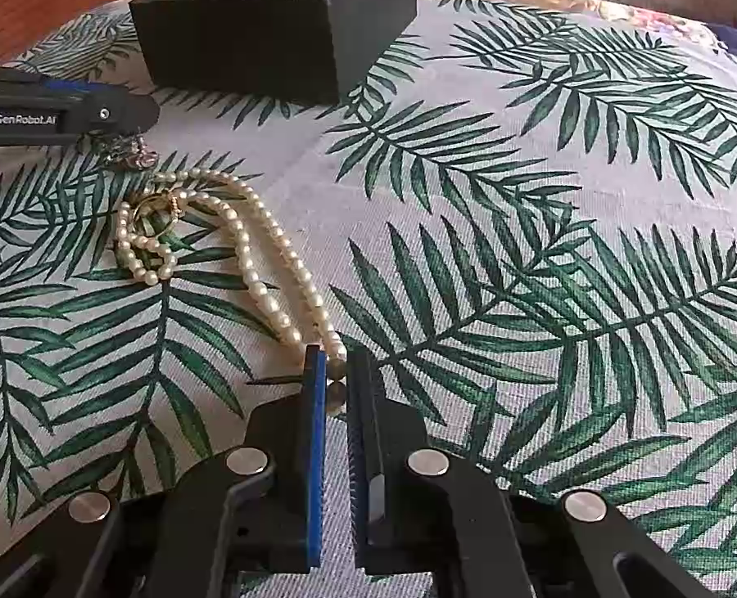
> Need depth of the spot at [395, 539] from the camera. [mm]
around 74 mm
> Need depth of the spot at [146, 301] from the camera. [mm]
around 162 mm
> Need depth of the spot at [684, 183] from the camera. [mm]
around 183 mm
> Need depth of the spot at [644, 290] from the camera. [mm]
around 151 mm
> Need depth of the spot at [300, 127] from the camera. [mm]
around 222 mm
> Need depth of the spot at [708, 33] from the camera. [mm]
around 956 mm
